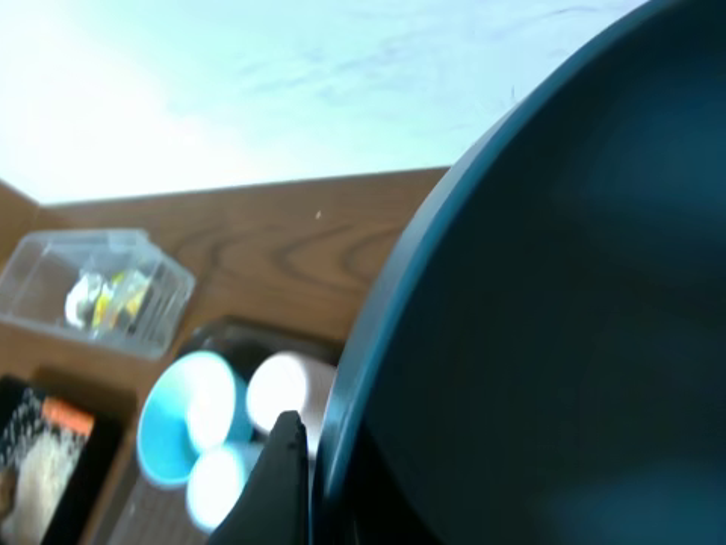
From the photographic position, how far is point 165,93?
511 millimetres

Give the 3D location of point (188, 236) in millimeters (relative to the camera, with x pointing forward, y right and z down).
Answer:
(658, -241, -49)

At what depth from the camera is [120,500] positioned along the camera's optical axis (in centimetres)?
49.1

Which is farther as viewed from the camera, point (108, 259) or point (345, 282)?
point (108, 259)

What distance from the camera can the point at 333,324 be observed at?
47.0 centimetres

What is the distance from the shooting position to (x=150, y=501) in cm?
47.2

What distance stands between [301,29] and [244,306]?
0.290 m

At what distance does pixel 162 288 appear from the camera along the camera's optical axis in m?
0.550

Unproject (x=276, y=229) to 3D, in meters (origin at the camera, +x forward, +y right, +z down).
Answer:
(0.576, -0.104, -0.051)

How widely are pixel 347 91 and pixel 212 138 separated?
0.209m

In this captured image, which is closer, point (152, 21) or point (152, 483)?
point (152, 21)

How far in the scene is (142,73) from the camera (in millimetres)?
492

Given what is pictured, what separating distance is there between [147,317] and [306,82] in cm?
30.7

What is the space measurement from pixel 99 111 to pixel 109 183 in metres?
0.221

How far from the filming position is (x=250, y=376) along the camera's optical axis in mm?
485

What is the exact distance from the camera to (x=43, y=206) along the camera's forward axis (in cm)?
97.4

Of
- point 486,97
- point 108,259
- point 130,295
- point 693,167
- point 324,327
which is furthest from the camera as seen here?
point 108,259

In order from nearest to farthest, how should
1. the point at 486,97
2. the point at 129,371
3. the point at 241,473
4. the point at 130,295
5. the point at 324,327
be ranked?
1. the point at 241,473
2. the point at 486,97
3. the point at 324,327
4. the point at 130,295
5. the point at 129,371

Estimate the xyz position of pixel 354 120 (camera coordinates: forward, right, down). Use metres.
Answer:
(0.468, -0.009, -0.145)

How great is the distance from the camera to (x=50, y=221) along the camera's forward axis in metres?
0.918

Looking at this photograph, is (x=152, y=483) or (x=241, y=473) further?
(x=152, y=483)

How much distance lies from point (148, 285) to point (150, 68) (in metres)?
0.229

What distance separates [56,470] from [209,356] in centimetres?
28.5
